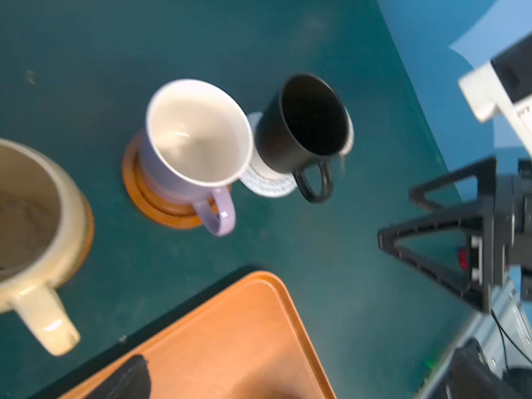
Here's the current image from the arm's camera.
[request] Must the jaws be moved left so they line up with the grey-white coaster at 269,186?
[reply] yes
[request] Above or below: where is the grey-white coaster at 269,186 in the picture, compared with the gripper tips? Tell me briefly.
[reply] The grey-white coaster at 269,186 appears above the gripper tips in the picture.
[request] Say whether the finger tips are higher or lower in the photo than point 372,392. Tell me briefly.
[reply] In the photo, the finger tips appear higher than point 372,392.
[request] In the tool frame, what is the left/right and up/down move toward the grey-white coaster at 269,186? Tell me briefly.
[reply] Shift 0.031 meters left and 0.072 meters down.
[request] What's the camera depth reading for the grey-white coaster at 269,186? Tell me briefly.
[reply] Around 0.369 meters.
